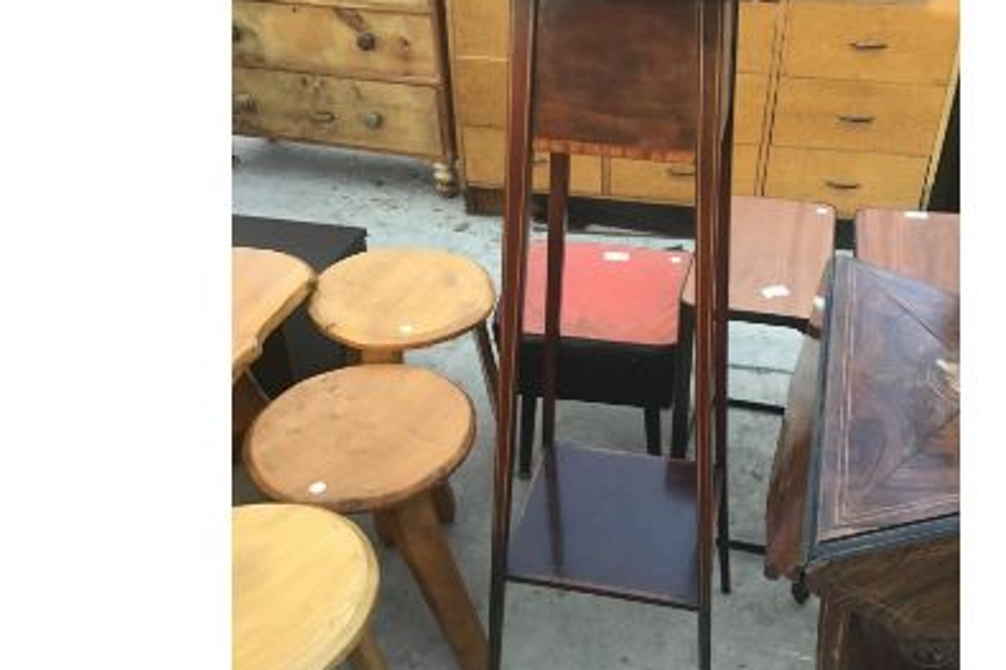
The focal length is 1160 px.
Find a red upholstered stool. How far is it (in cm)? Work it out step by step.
Position in the image: (607, 335)
Endpoints: (528, 475), (630, 245)
Span in the image = √((630 − 528)² + (475 − 245)²) = 252 px
Actual span ≈ 40.9 cm
Distance from the camera = focal length × actual span ÷ span in the image = 1160 × 40.9 ÷ 252 = 188.3 cm
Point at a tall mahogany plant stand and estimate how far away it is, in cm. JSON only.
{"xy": [615, 98], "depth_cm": 118.3}
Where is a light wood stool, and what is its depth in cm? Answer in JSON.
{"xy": [380, 472], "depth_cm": 151.9}
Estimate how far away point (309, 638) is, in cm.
124.4
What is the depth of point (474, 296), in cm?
187.3
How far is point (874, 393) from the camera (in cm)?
125.2
